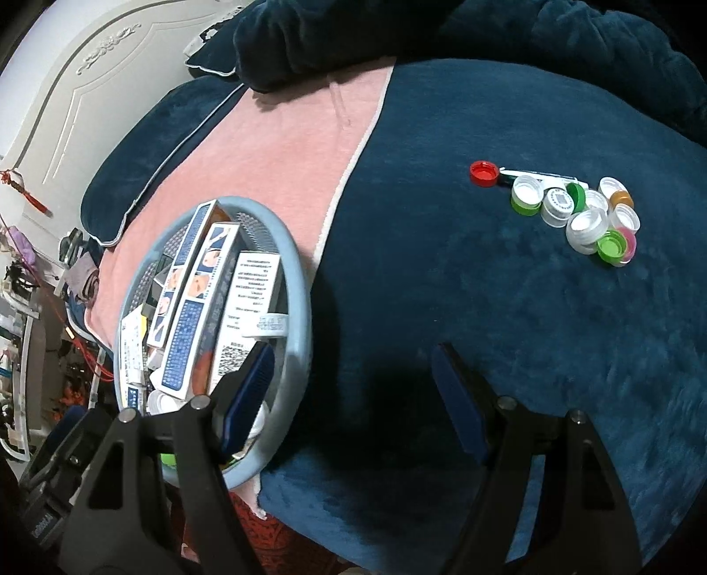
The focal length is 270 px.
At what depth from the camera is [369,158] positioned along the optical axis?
28.5 centimetres

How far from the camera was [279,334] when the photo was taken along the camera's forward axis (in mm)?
147

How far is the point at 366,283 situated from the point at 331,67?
451 mm

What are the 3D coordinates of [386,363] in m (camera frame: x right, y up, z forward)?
(0.026, -0.056, 0.184)

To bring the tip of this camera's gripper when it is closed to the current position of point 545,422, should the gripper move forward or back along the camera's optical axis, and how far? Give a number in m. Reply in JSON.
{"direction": "back", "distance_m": 0.067}

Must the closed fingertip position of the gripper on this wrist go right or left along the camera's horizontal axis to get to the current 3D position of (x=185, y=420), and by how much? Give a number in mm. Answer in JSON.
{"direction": "left", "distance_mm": 50}

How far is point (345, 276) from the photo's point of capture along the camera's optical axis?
227 millimetres

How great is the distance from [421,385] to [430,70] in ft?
1.54

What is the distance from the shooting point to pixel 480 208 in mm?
209

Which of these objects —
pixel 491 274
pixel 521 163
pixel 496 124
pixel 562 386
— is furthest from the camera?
pixel 496 124

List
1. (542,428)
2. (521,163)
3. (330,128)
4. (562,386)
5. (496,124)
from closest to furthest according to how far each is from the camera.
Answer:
(542,428) < (562,386) < (521,163) < (496,124) < (330,128)

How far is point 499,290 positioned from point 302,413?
6.78 inches

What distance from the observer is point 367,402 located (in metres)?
0.18

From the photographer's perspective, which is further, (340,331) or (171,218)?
(171,218)

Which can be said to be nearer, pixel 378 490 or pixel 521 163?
pixel 378 490

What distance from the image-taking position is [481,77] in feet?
0.95

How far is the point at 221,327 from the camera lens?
0.510 feet

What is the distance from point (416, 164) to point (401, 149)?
34 mm

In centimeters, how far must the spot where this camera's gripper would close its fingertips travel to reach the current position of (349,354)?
6.9

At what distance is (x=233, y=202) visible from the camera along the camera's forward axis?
19.2 cm

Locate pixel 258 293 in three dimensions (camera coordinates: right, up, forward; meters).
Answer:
(-0.057, -0.006, 0.162)

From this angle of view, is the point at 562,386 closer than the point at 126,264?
Yes

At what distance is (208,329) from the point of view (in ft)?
0.47

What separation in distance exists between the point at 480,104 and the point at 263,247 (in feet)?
1.07

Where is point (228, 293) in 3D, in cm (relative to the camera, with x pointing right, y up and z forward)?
(-7.9, -0.6, 16.5)

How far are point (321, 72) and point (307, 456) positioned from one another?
1.926 feet

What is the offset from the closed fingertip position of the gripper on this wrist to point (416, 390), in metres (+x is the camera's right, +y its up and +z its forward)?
(0.044, -0.035, 0.040)
